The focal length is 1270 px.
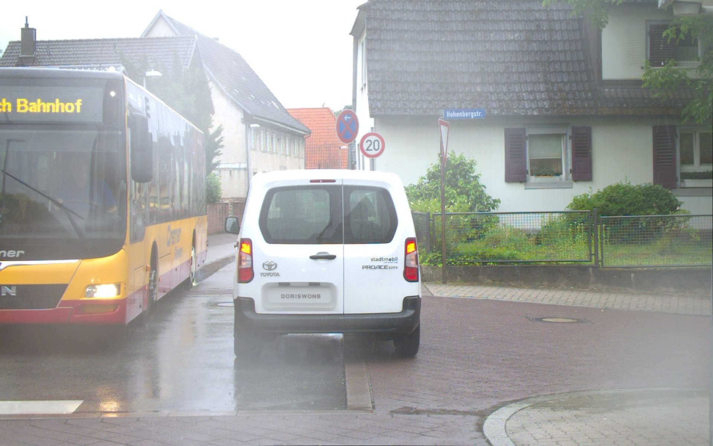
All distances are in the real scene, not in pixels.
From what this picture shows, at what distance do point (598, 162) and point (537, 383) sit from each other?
19.2 m

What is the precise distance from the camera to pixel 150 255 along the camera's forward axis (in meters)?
13.3

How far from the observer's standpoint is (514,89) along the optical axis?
30229mm

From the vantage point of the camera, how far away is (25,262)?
1229 cm

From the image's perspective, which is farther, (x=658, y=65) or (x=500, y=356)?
(x=658, y=65)

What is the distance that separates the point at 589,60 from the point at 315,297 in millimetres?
20460

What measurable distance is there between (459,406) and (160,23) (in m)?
69.9

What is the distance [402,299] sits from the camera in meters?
11.7

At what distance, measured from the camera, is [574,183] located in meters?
29.9

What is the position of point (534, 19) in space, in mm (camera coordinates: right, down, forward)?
(4439, -4858, 31373)

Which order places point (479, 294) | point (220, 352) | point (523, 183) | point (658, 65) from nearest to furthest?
1. point (220, 352)
2. point (479, 294)
3. point (658, 65)
4. point (523, 183)

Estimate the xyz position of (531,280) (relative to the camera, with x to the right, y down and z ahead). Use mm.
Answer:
(2805, 962, 20073)

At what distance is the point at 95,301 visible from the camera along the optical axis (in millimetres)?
12356

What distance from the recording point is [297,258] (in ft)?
38.0

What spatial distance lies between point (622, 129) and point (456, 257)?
1090cm

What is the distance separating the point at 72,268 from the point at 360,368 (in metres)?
3.02

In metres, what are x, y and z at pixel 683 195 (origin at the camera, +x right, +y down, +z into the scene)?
(7.14, -0.50, 27.56)

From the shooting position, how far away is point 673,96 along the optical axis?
2994 cm

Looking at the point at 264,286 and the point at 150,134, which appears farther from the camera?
the point at 150,134

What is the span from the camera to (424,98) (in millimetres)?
29786

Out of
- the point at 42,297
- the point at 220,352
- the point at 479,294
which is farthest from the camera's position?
the point at 479,294

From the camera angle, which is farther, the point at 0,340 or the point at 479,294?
the point at 479,294

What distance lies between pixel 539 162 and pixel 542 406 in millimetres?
20284
